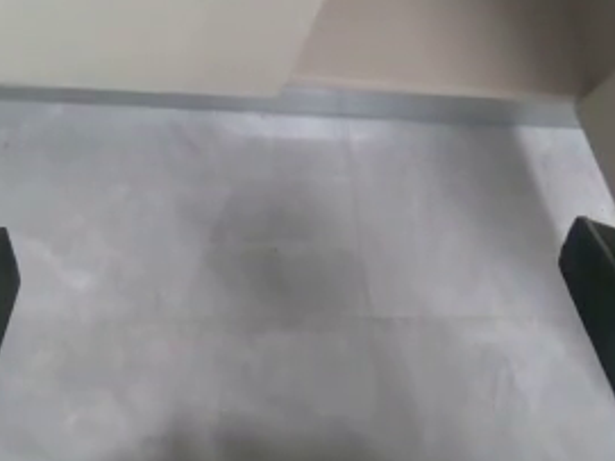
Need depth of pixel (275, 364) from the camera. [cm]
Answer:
80.3 cm from the camera.
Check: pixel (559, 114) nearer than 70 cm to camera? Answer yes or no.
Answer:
no
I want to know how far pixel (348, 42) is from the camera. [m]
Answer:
It's 0.830 m away.
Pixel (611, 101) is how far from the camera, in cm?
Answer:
Pixel (611, 101) sits about 87.2 cm away.
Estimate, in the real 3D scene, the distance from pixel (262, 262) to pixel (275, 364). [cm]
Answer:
Looks like 12.1 cm.
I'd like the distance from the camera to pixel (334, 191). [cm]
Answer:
91.3 cm or so.
